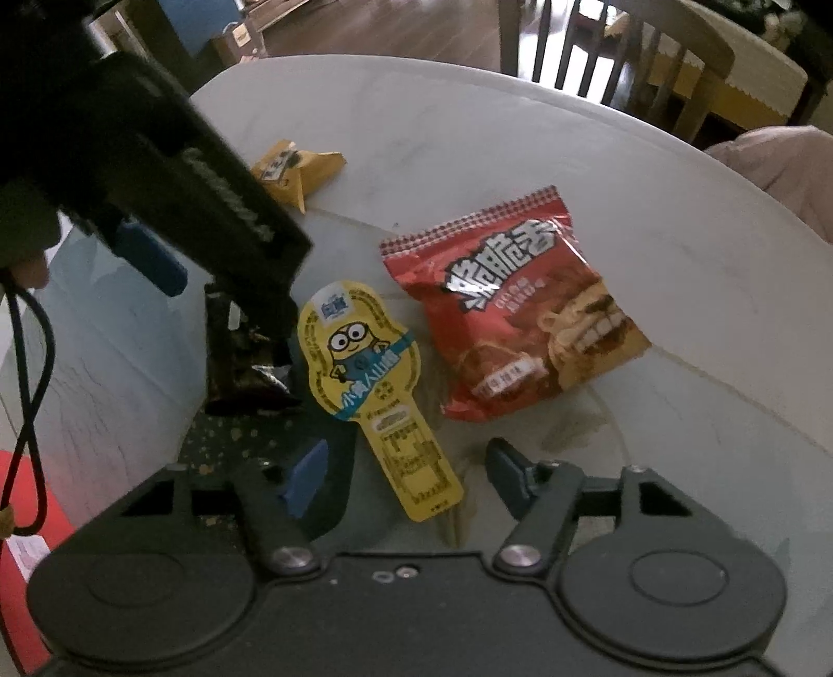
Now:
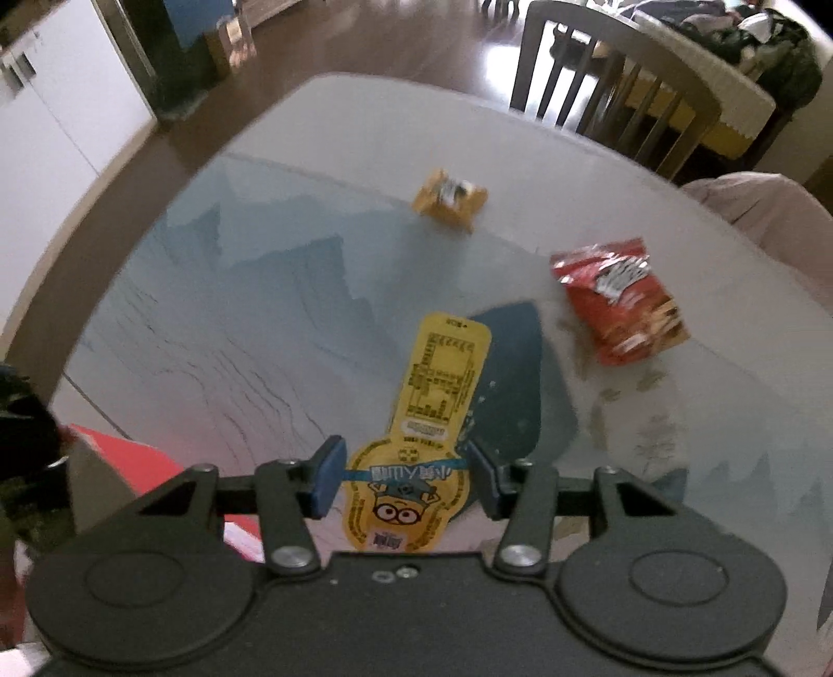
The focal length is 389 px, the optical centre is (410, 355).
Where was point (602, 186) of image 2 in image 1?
[525, 128]
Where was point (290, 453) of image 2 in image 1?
[103, 477]
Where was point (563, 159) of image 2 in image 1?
[470, 102]
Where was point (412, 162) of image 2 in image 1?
[270, 140]
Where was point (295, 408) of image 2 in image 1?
[109, 431]
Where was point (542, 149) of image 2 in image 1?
[443, 94]
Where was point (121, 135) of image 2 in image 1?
hidden
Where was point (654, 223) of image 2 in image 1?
[609, 171]
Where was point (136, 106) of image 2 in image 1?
hidden
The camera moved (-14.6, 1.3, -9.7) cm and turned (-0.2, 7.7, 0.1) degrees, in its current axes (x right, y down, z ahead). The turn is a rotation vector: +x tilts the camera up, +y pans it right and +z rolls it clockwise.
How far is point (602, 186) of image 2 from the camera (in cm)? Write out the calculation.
Match in image 1: (525, 128)
Lens distortion: too large to triangulate
Depth: about 33.1 cm
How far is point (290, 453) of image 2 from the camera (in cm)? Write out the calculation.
Match in image 1: (103, 477)
Lens distortion: too large to triangulate
Depth: about 25.8 cm
